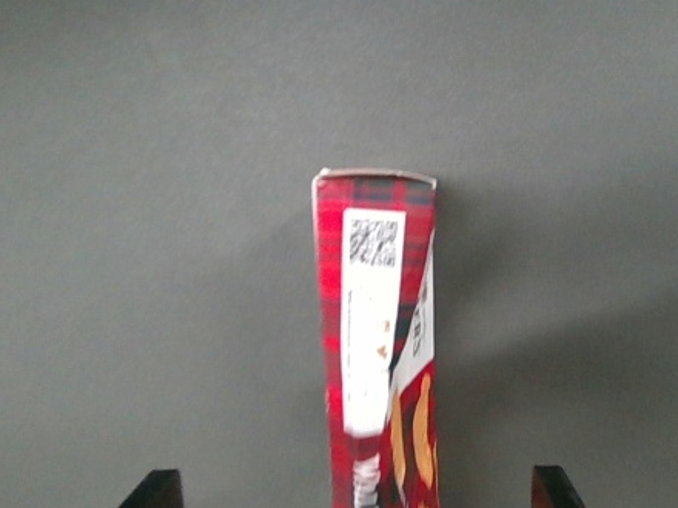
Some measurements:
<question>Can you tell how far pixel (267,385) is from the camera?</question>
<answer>30.9 cm</answer>
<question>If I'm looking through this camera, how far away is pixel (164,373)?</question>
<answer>31.6 cm</answer>
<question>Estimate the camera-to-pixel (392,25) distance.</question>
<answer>28.0 cm</answer>
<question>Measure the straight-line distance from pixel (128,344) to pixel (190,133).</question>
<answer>11.2 cm</answer>
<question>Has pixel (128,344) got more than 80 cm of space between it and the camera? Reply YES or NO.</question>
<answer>NO</answer>
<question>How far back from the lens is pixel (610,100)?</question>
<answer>27.1 cm</answer>
